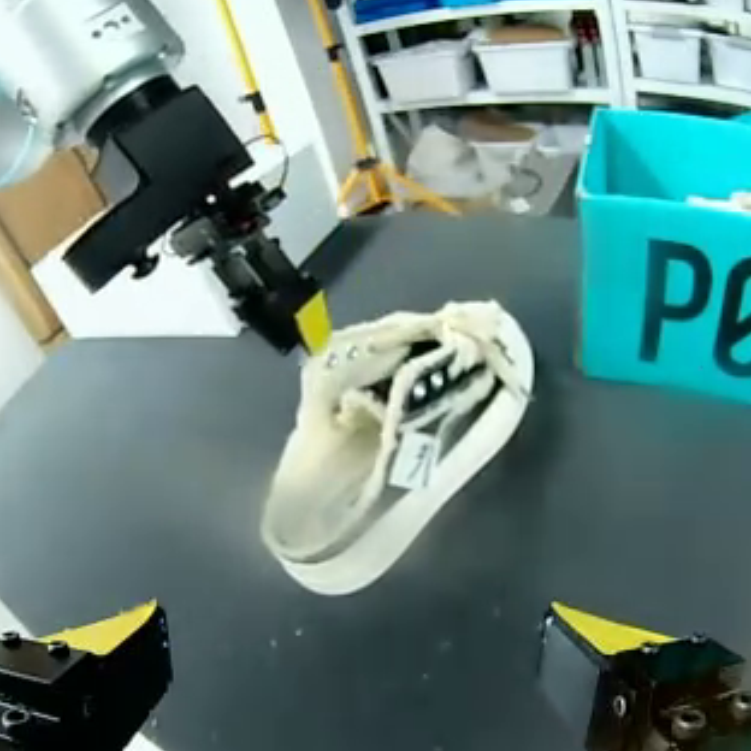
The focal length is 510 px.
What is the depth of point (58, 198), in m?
1.213
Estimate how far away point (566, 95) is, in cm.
167.1
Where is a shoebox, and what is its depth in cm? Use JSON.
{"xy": [696, 280], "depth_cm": 27.2}
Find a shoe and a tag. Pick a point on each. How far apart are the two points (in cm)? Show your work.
Shoe: pixel (412, 405), depth ≈ 31.1 cm
Tag: pixel (412, 468), depth ≈ 30.8 cm
Offset in the image plane ≈ 3.8 cm
Depth offset = 31.1 - 30.8 = 0.3 cm
Straight-line distance = √(offset in the image plane² + depth offset²) = √(3.8² + 0.3²) = 3.8 cm
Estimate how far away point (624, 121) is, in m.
0.423
